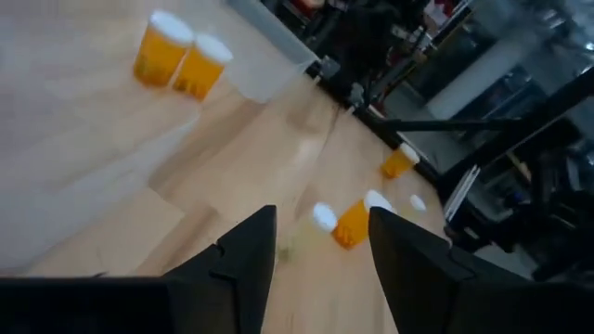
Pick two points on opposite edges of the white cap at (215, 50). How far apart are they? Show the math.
Real span ≈ 4.2 cm
Edge pixels: (197, 36), (229, 60)
Span in the image = √((229 - 197)² + (60 - 36)²) = 40 px
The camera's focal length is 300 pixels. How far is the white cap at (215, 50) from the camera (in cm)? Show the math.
Depth = focal length · real span / span in the image = 300 · 4.2 / 40 = 31.5 cm
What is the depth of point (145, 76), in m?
0.33
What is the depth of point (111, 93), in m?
0.28
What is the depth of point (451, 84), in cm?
465.8
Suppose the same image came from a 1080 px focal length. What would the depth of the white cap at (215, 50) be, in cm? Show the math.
Depth = focal length · real span / span in the image = 1080 · 4.2 / 40 = 113.4 cm
